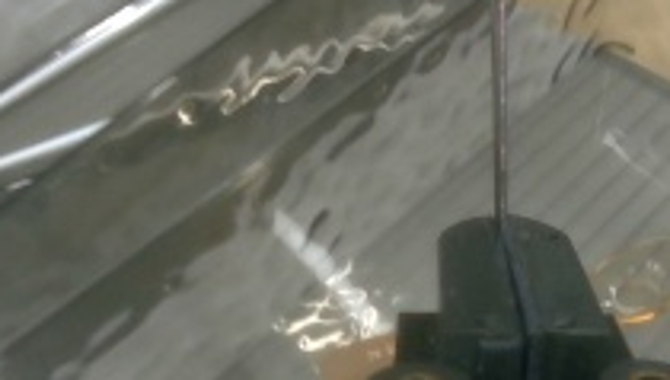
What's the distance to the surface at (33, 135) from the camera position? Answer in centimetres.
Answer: Roughly 32 cm.
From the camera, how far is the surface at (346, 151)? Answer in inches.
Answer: Roughly 9 in.
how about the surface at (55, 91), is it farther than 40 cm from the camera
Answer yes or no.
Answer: No.
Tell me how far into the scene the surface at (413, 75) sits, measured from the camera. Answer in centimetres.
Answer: Roughly 22 cm.
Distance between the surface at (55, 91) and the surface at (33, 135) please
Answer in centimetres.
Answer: Roughly 3 cm.
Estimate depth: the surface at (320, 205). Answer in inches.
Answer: Roughly 9 in.
